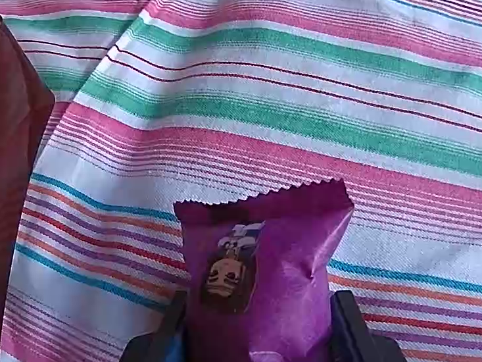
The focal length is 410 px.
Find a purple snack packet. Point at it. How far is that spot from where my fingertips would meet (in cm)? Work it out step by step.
Where the fingertips would meet: pixel (264, 306), depth ≈ 12.9 cm
Purple snack packet: pixel (257, 257), depth ≈ 9.1 cm
Forward = object depth - fingertip depth = 9.1 - 12.9 = -3.8 cm
Right of the fingertips ≈ -0.2 cm
Down from the fingertips ≈ -2.2 cm
Distance = √(forward² + right² + down²) = √((-3.8)² + (-0.2)² + (-2.2)²) = 4.4 cm
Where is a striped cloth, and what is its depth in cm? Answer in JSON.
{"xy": [228, 57], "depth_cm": 17.8}
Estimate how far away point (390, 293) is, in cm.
12.1
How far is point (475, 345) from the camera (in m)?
0.111
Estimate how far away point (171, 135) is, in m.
0.160
